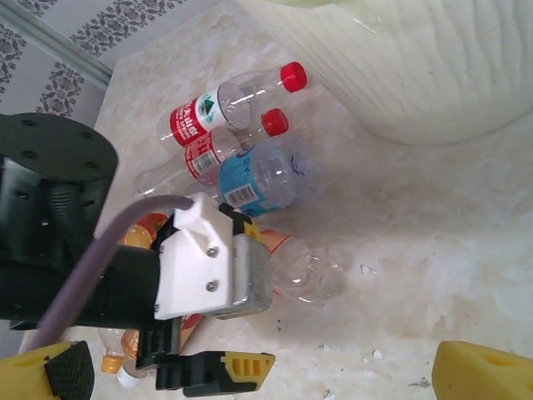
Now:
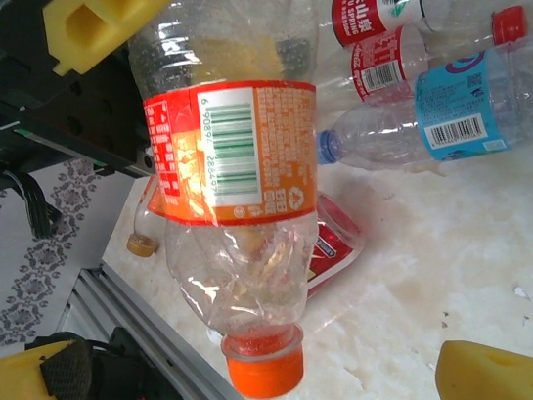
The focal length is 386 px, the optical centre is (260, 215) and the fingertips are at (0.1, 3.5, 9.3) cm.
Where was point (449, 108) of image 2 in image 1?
[234, 180]
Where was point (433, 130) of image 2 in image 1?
[229, 195]
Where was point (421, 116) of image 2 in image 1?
[222, 187]
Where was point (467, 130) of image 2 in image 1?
[247, 194]
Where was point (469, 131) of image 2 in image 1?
[248, 195]
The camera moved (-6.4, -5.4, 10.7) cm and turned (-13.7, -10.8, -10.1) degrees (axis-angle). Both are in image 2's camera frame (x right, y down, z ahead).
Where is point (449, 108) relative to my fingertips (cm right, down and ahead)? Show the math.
Same point in image 1: (234, 180)
Lens distortion: small
Corrected for the turn = (234, 180) rotated by (13.7, 10.8, 10.1) degrees = (323, 85)
Shift in x = 323 - 449 = -126 px
Pixels from centre = 323 - 260 = 63 px
Depth = (focal length * move right - pixels from centre * move ahead) / shift = (386 * (-6.4) - 63 * 10.7) / (-126) = (-2470.4 - 674.1) / (-126) = -3144.5 / (-126) = 25.0 cm
Right of the camera = (x - centre x) * depth / focal length = (449 - 260) * 25.0 / 386 = 12.2 cm
Down from the camera = (y - centre y) * depth / focal length = (108 - 215) * 25.0 / 386 = -6.9 cm
Offset = (right, down, depth) - fingertips = (12.2, -6.9, 25.0) - (0.1, 3.5, 9.3) = (12.1, -10.4, 15.7) cm
Between the fingers? no
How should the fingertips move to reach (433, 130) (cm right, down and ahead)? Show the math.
Same point in image 1: (229, 195)
Lens distortion: small
Corrected for the turn = (229, 195) rotated by (13.7, 10.8, 10.1) degrees = (315, 101)
Shift in x = 315 - 433 = -118 px
Pixels from centre = 315 - 260 = 55 px
Depth = (focal length * move right - pixels from centre * move ahead) / shift = (386 * (-6.4) - 55 * 10.7) / (-118) = (-2470.4 - 588.5) / (-118) = -3058.9 / (-118) = 25.9 cm
Right of the camera = (x - centre x) * depth / focal length = (433 - 260) * 25.9 / 386 = 11.6 cm
Down from the camera = (y - centre y) * depth / focal length = (130 - 215) * 25.9 / 386 = -5.7 cm
Offset = (right, down, depth) - fingertips = (11.6, -5.7, 25.9) - (0.1, 3.5, 9.3) = (11.5, -9.2, 16.6) cm
Between the fingers? no
